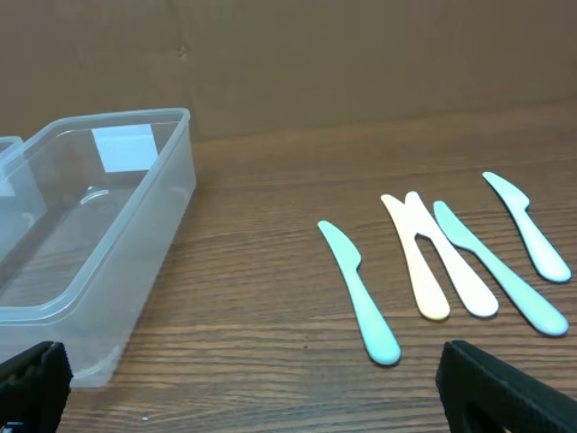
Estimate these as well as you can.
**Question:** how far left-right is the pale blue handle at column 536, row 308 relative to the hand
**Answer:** Right by 8.4 in

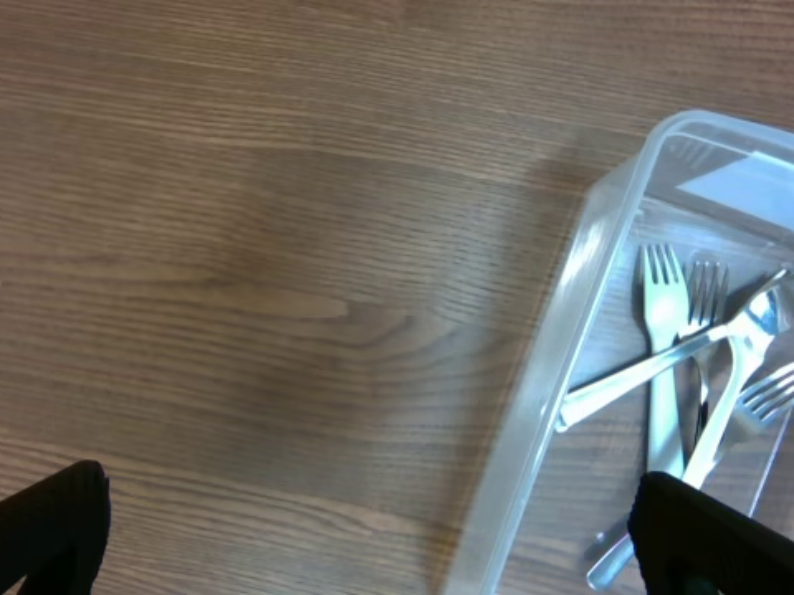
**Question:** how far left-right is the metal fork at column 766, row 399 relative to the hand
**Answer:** Right by 9.4 in

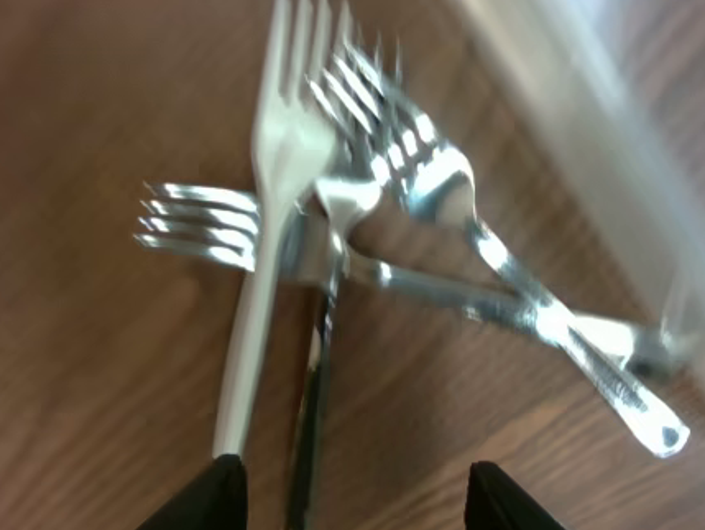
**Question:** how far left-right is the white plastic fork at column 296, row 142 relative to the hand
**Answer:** Left by 0.8 in

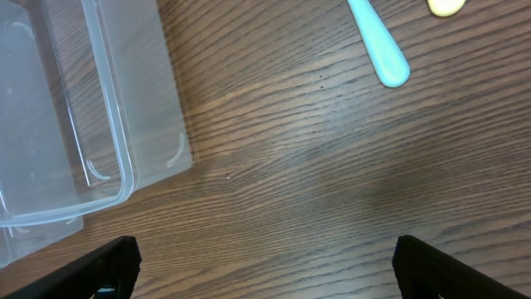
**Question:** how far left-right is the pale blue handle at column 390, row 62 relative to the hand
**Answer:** Right by 3.8 in

